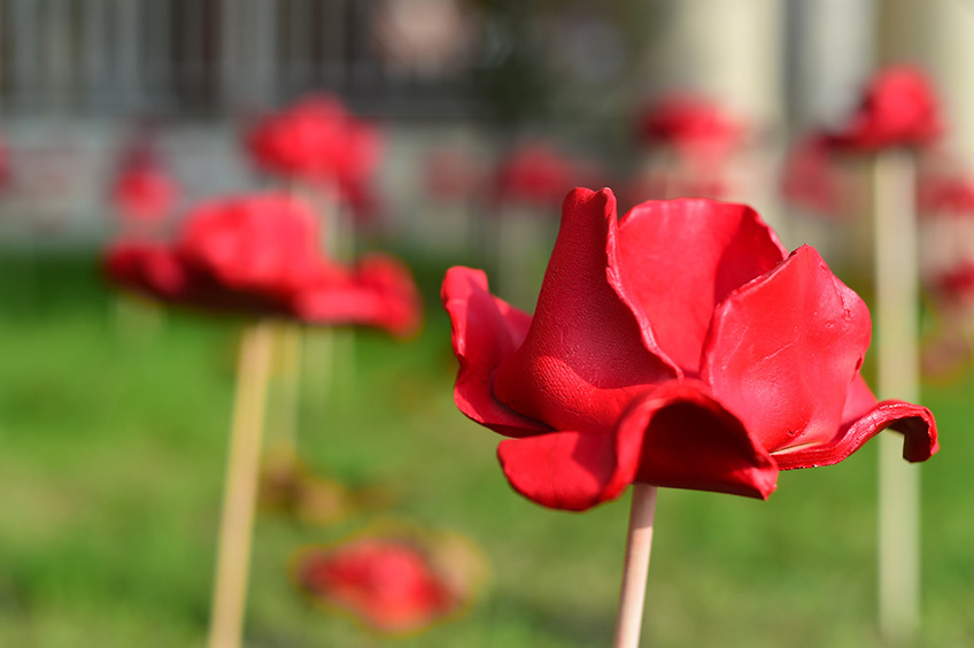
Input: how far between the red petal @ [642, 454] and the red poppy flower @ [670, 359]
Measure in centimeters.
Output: Approximately 1.9cm.
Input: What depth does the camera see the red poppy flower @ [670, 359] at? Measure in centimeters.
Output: I'd say 31.4cm.
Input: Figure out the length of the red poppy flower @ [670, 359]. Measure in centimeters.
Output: Looks like 9.1cm.
